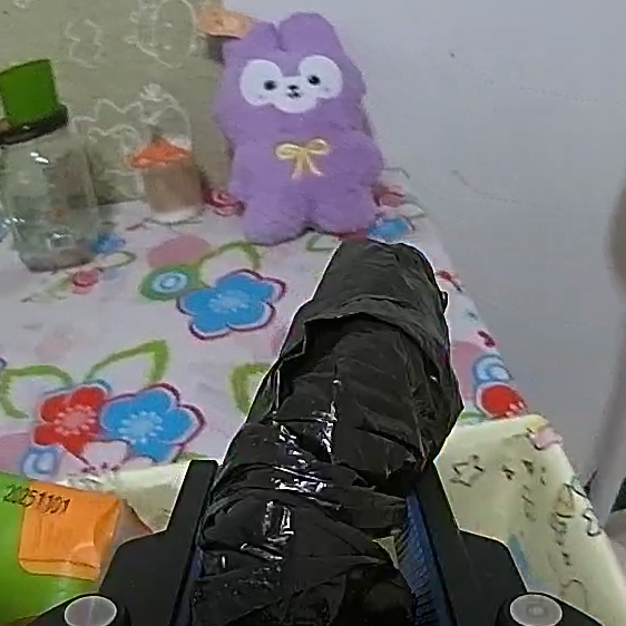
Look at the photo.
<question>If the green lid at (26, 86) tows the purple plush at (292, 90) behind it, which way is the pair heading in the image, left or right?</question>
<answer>left</answer>
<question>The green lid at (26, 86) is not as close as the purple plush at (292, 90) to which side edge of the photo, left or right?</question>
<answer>right</answer>
